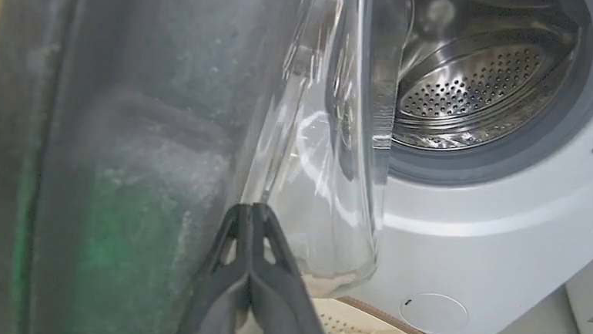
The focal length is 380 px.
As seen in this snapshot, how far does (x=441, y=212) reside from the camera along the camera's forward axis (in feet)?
1.987

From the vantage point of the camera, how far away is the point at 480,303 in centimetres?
65.6

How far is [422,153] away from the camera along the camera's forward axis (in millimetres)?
602

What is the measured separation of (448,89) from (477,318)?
470 millimetres

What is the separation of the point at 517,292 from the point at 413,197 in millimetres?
234

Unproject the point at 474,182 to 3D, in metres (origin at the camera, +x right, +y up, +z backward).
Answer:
(0.255, -0.023, -0.570)

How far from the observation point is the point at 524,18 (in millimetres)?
759

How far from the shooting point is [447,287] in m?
0.659

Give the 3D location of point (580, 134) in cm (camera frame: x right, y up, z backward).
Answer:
(35.5, 4.0, -50.0)

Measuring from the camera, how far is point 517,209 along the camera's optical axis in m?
0.570

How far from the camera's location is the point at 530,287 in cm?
61.2

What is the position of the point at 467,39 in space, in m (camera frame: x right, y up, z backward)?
(0.349, 0.260, -0.821)

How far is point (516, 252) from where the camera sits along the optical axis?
0.585m

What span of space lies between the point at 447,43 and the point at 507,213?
41.9 centimetres

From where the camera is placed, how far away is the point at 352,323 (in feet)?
1.942
